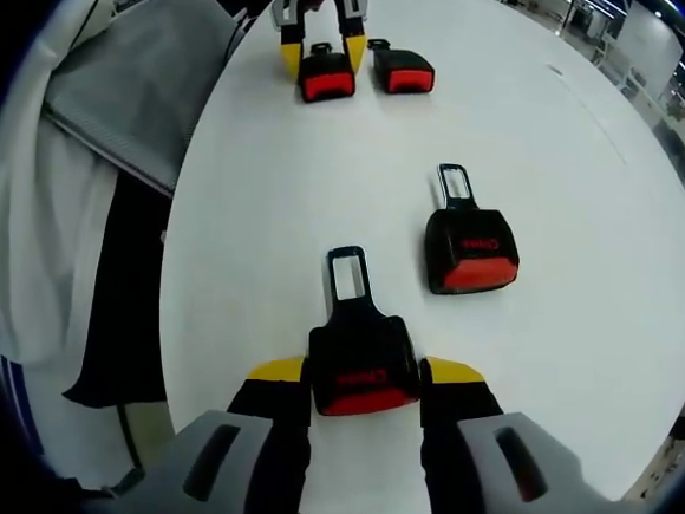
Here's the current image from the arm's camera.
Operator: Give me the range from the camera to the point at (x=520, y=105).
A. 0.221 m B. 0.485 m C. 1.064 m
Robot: A. 0.221 m
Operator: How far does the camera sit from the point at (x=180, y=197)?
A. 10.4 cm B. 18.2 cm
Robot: B. 18.2 cm
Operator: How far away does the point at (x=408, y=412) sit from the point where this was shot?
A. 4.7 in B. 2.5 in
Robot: A. 4.7 in
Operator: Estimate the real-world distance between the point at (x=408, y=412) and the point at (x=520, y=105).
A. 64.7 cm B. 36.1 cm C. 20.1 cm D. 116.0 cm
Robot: B. 36.1 cm
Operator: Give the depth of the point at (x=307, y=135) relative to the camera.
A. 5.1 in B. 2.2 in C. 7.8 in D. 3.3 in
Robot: C. 7.8 in
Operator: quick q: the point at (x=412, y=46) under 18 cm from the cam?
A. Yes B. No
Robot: B. No
